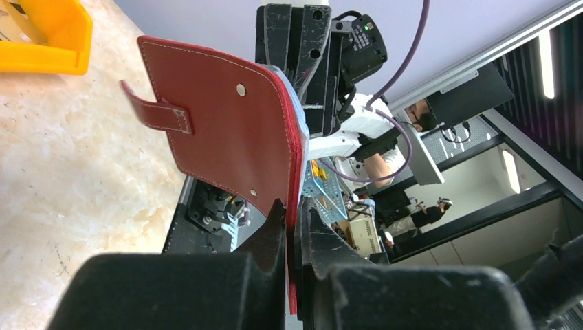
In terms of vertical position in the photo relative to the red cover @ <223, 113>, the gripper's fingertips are further down.
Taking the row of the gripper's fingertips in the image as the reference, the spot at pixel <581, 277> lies below it.
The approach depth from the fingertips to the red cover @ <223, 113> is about 4.5 cm.
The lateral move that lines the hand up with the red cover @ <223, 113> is 4.0 cm to the left.
